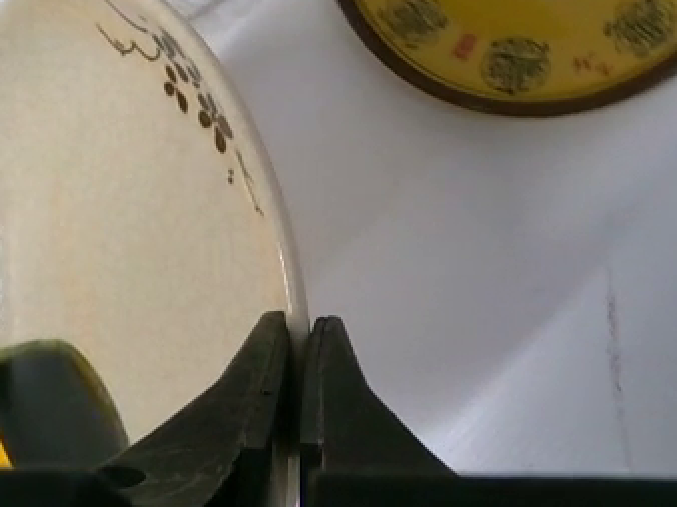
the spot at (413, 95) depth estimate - 28 cm
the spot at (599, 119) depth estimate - 27 cm
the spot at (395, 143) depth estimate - 28 cm
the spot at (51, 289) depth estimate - 21 cm
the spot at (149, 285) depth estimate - 18 cm
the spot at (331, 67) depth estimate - 29 cm
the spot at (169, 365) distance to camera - 18 cm
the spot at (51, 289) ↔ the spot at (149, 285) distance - 4 cm
